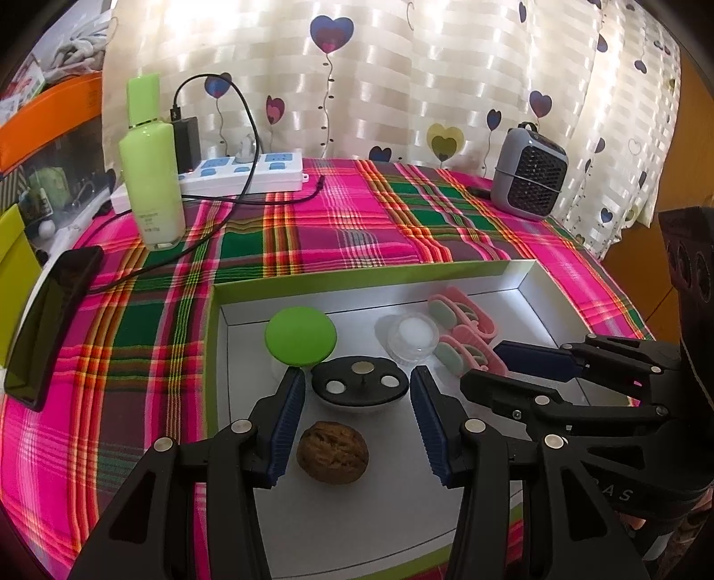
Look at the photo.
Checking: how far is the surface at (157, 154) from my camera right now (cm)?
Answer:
14.3 cm.
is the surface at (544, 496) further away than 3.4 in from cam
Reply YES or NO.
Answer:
NO.
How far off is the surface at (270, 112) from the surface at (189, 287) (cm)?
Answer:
32.4 cm.
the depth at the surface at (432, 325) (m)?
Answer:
0.150 m.
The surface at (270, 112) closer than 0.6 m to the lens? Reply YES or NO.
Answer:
YES.
